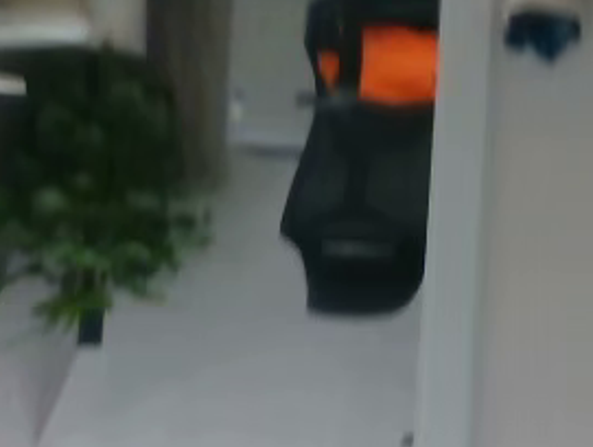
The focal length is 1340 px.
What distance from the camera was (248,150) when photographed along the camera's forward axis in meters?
5.213

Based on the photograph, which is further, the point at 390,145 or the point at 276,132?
the point at 276,132

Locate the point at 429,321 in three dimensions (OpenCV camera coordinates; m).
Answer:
(0.165, 0.121, 1.654)

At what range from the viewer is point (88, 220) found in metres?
5.385

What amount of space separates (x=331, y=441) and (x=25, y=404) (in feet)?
4.549

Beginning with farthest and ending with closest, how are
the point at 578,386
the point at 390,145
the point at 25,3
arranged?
1. the point at 25,3
2. the point at 390,145
3. the point at 578,386

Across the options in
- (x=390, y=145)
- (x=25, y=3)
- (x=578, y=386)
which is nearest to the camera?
(x=578, y=386)

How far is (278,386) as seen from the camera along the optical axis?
515.3 cm

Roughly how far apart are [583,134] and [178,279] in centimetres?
388.2

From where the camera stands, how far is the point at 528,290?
1596mm

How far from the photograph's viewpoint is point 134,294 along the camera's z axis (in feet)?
17.809

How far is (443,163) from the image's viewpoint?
5.380 feet

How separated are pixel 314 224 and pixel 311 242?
5.1 centimetres

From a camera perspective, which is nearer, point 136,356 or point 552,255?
point 552,255

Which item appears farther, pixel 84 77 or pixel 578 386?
pixel 84 77

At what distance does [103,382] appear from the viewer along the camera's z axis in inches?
216.54

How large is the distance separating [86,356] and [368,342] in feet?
4.125

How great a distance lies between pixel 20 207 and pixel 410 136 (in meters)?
2.389

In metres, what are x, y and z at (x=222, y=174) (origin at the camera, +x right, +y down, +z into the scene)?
(-0.287, -0.192, 5.266)

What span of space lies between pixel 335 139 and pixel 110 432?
2329mm

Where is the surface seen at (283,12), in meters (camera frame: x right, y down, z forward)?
(-0.050, -0.820, 5.227)

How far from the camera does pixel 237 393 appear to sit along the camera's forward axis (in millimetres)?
5231

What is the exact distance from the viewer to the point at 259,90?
17.331ft
